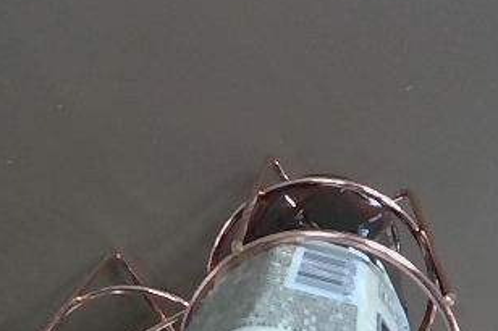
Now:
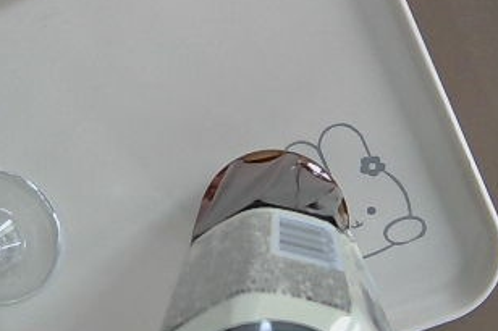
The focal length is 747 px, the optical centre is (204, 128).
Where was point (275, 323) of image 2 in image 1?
moved
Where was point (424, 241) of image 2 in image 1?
out of view
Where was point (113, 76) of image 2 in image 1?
out of view
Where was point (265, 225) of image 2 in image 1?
moved
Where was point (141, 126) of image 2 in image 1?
out of view
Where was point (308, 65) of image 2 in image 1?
out of view
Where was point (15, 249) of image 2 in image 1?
out of view
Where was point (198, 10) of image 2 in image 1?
out of view
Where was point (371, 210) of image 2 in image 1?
out of view
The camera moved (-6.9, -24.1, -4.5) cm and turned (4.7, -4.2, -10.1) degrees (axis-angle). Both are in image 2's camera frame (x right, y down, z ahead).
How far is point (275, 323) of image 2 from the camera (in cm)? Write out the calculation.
Same point in image 1: it moved, so can't triangulate
Estimated depth ≈ 15.6 cm
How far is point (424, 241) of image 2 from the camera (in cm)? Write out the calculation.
Same point in image 1: out of view, so can't triangulate
Estimated depth ≈ 33.5 cm
